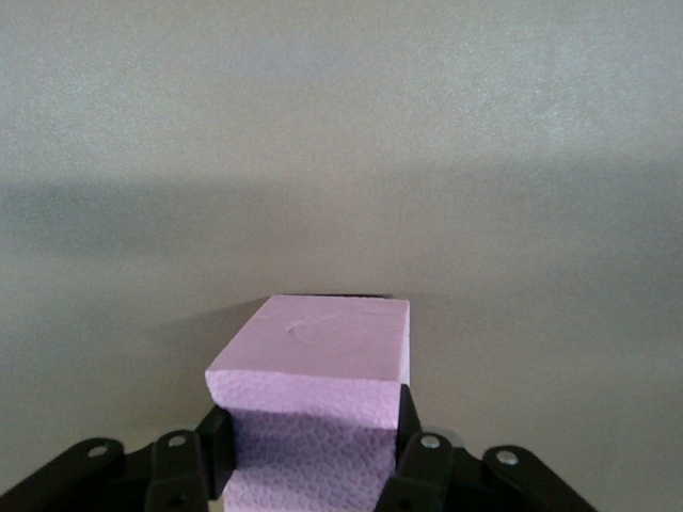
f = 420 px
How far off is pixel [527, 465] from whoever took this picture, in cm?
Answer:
around 10.3 centimeters
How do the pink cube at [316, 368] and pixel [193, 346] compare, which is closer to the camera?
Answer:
the pink cube at [316, 368]
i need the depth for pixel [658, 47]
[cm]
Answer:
around 16.1 centimeters
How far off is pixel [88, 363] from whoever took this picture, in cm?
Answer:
around 18.6 centimeters
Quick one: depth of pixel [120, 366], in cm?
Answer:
around 18.7 centimeters
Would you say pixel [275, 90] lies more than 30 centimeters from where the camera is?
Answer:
no
